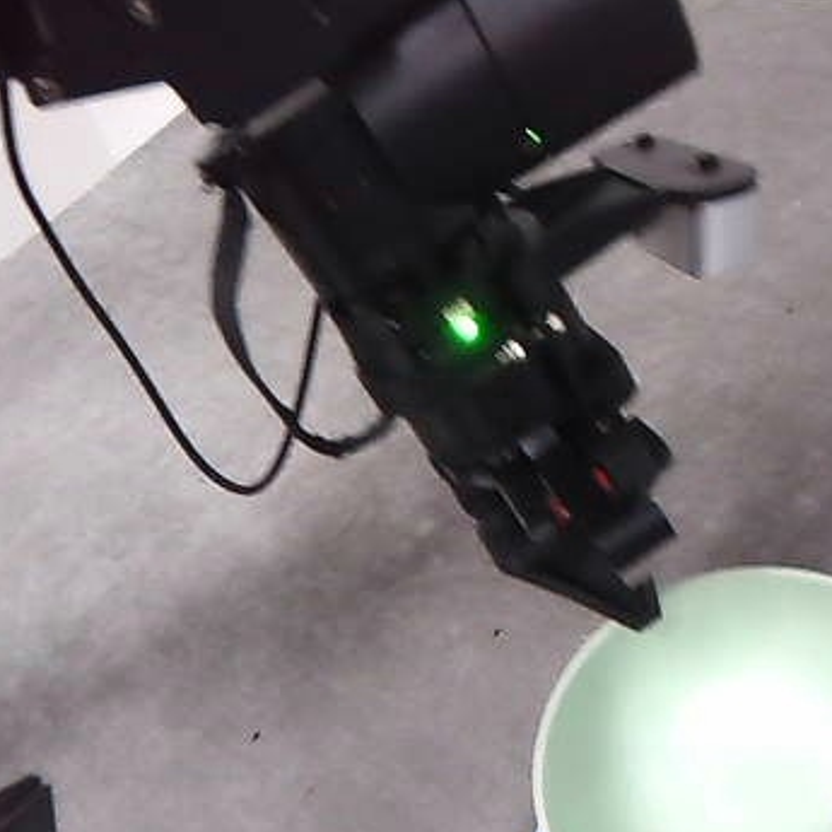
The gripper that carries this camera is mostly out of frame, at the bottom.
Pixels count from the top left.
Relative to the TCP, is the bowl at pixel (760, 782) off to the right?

Yes

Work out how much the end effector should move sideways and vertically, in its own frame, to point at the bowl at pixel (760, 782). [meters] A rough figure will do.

Right by 0.10 meters, then down by 0.14 meters

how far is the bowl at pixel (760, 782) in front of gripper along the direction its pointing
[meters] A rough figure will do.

0.21 meters

